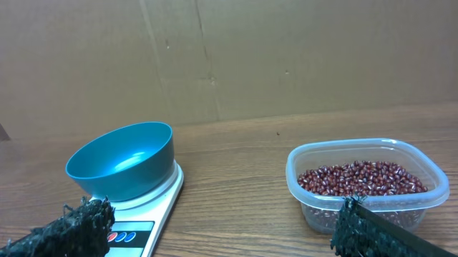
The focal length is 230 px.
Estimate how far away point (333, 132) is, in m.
0.488
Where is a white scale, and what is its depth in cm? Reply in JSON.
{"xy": [142, 213], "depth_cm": 34.0}
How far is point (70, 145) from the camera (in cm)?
69.7
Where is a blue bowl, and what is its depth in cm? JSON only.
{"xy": [110, 178], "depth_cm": 30.6}
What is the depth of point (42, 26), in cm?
62.1
